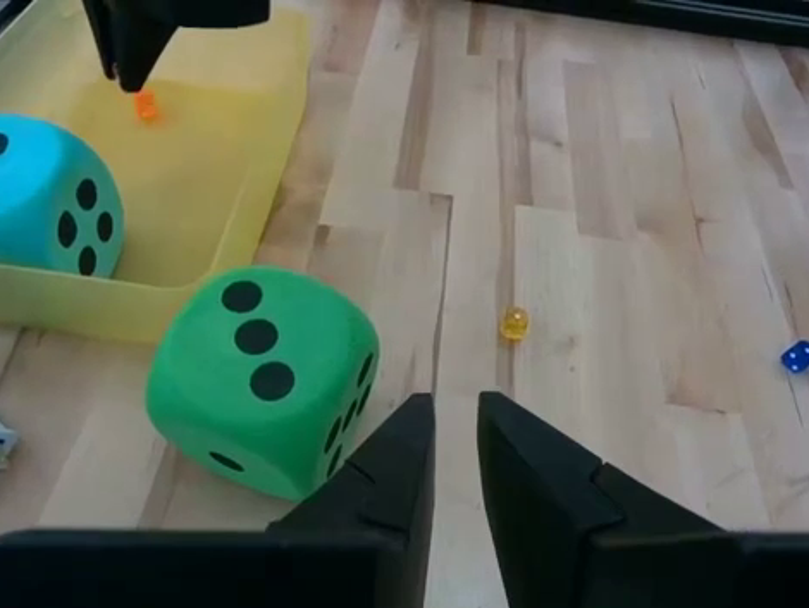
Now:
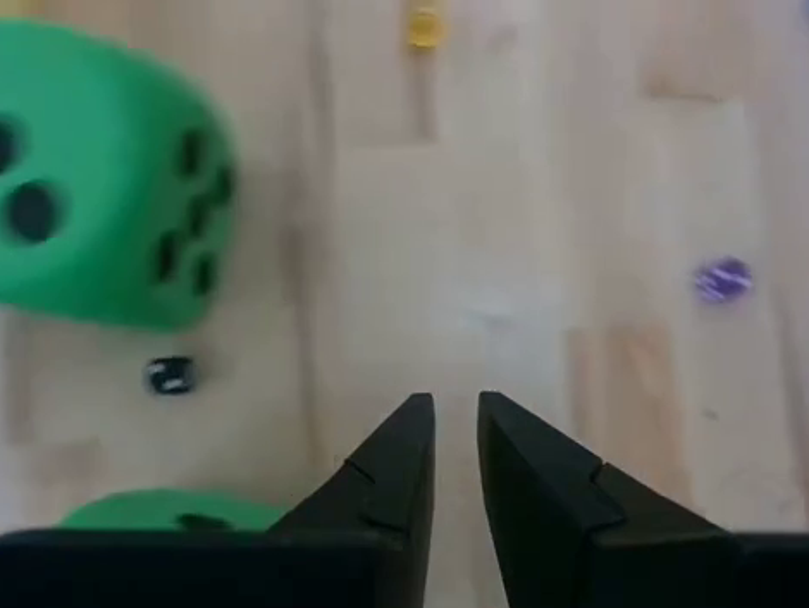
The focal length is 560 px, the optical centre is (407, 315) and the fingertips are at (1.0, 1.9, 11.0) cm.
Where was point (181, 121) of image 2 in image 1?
[369, 348]
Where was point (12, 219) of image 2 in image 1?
[255, 384]
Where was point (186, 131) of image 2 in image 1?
[369, 355]
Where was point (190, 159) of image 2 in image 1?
[362, 374]
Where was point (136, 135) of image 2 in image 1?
[348, 348]
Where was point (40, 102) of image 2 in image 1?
[291, 319]
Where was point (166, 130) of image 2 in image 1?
[362, 350]
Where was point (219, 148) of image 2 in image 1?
[372, 374]
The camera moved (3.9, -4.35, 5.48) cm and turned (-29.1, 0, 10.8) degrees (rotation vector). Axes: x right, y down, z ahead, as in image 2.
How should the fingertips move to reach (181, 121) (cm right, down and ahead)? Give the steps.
In image 1: (369, 348)
Lens distortion: small
Without the rotation = (369, 348) rotated by (29.1, 0, -10.8) degrees = (343, 55)
Shift in x = 343 - 181 = 162 px
Pixels from centre = 343 - 407 = -64 px
Depth = (focal length × move right - pixels from centre × move ahead) / shift = (560 × 3.9 - (-64) × 5.48) / 162 = (2184 - (-350.72)) / 162 = 2534.72 / 162 = 15.6 cm
Right of the camera = (x - centre x) × depth / focal length = (181 - 407) × 15.6 / 560 = -6.3 cm
Down from the camera = (y - centre y) × depth / focal length = (121 - 315) × 15.6 / 560 = -5.4 cm
From the fingertips = (right, down, depth) - fingertips = (-6.3, -5.4, 15.6) - (1.0, 1.9, 11.0) = (-7.3, -7.3, 4.6) cm
Between the fingers? no
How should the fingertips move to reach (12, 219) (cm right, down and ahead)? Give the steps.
In image 1: (255, 384)
Lens distortion: small
Without the rotation = (255, 384) rotated by (29.1, 0, -10.8) degrees = (235, 120)
Shift in x = 235 - 12 = 223 px
Pixels from centre = 235 - 407 = -172 px
Depth = (focal length × move right - pixels from centre × move ahead) / shift = (560 × 3.9 - (-172) × 5.48) / 223 = (2184 - (-942.56)) / 223 = 3126.56 / 223 = 14.0 cm
Right of the camera = (x - centre x) × depth / focal length = (12 - 407) × 14.0 / 560 = -9.9 cm
Down from the camera = (y - centre y) × depth / focal length = (219 - 315) × 14.0 / 560 = -2.4 cm
From the fingertips = (right, down, depth) - fingertips = (-9.9, -2.4, 14.0) - (1.0, 1.9, 11.0) = (-10.9, -4.3, 3.0) cm
Between the fingers? no
